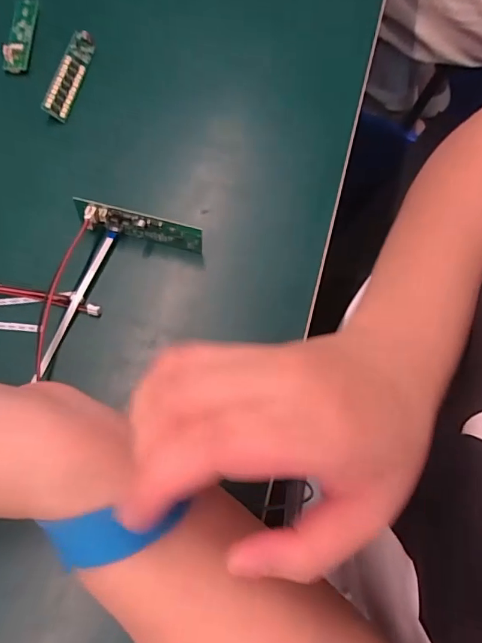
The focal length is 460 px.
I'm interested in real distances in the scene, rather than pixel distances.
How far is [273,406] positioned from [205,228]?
0.196m

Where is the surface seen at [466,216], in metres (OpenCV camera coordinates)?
(0.126, -0.058, 0.261)

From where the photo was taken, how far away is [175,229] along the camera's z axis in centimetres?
29.1

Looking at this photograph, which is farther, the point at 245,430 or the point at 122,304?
the point at 122,304

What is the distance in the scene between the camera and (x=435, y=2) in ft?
2.451

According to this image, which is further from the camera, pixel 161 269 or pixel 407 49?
pixel 407 49

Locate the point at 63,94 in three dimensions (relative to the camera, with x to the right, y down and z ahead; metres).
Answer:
(-0.131, -0.166, 0.348)

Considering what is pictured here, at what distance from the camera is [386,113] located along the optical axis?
3.205 feet

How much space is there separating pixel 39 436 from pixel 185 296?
0.162 m

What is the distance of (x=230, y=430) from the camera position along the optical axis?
140 millimetres

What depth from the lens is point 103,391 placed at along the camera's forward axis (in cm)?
25.7

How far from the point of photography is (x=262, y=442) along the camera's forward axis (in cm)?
13.9

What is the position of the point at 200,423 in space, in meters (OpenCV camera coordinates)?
(-0.013, 0.032, 0.140)

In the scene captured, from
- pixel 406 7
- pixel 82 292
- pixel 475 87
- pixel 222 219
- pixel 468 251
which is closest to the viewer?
pixel 468 251

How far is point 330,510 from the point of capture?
155 mm

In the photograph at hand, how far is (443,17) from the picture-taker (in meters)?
0.758

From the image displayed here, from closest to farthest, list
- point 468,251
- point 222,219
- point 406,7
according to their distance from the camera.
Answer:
point 468,251
point 222,219
point 406,7

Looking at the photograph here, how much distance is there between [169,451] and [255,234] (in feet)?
0.679

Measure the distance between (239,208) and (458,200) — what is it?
0.137 meters

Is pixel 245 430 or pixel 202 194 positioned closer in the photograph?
pixel 245 430

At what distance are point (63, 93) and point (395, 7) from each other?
644 mm

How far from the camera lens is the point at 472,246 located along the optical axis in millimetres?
245

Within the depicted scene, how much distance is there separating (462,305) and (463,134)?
148mm
